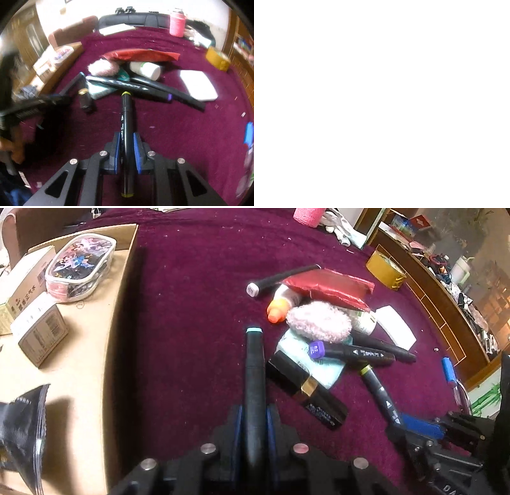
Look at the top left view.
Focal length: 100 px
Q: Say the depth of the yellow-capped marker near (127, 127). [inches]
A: 4.6 inches
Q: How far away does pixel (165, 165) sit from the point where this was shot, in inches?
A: 2.4 inches
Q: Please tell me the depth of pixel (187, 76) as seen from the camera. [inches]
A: 6.6 inches
